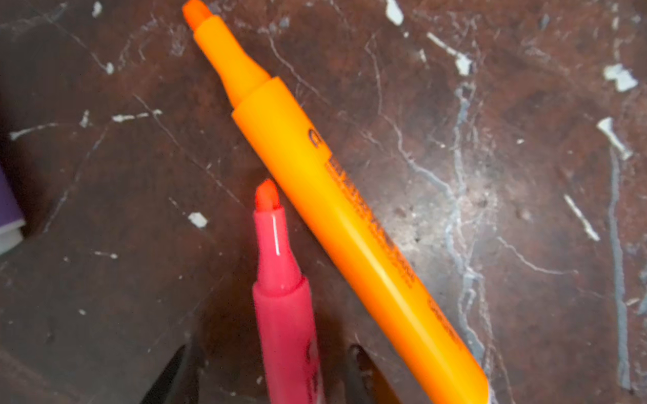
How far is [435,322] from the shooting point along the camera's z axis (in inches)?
3.73

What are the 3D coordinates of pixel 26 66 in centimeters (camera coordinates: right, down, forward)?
(-8.0, -3.4, 7.9)

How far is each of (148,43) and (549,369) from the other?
0.142 meters

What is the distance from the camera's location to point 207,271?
97 mm

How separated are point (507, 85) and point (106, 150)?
4.30 inches

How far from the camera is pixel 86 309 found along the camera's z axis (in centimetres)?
9.5

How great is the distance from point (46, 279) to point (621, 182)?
163mm

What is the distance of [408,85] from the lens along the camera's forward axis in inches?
3.69

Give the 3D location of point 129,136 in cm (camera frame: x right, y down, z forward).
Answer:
(-5.3, -1.7, 8.7)

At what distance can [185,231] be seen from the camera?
0.308 ft

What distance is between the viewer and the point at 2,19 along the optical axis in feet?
0.249

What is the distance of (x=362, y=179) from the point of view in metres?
0.097

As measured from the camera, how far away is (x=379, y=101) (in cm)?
9.4

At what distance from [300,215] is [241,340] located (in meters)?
0.039

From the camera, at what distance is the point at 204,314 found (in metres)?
0.100

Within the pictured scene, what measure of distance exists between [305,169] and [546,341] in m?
0.086

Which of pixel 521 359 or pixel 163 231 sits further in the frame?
pixel 521 359

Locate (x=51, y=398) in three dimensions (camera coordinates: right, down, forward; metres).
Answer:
(-0.083, 0.056, 0.099)

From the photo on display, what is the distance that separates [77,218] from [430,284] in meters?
0.102

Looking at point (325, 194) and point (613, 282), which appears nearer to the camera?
point (325, 194)
